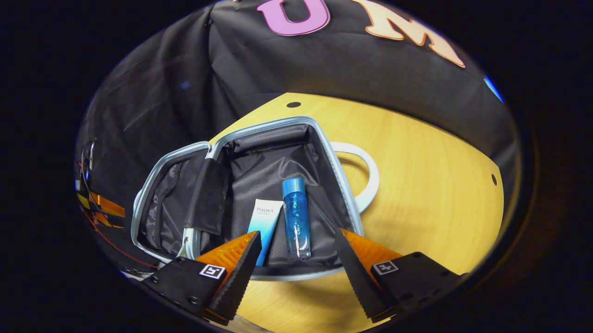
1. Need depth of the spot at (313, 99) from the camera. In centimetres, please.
Estimated at 56.8 cm.
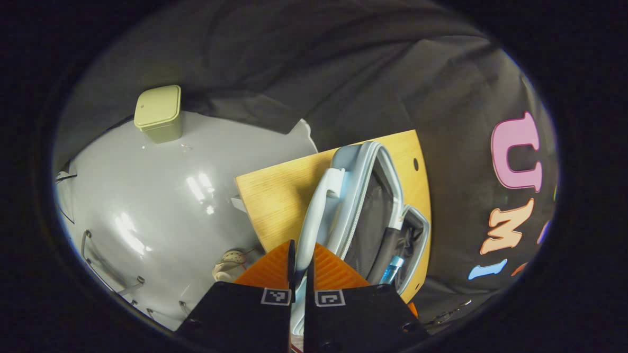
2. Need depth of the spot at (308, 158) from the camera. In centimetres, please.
Estimated at 27.3 cm.
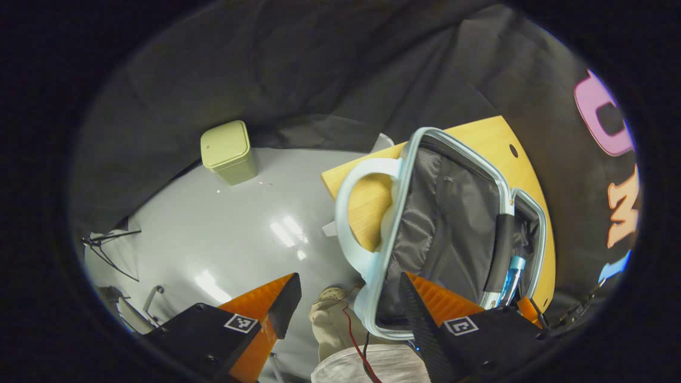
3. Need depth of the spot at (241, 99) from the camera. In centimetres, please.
Estimated at 53.7 cm.
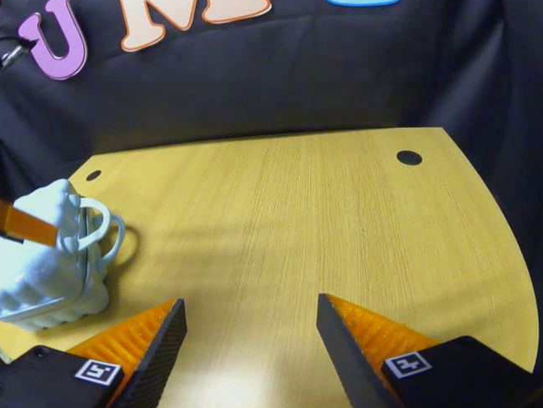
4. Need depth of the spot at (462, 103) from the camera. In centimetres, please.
Estimated at 52.3 cm.
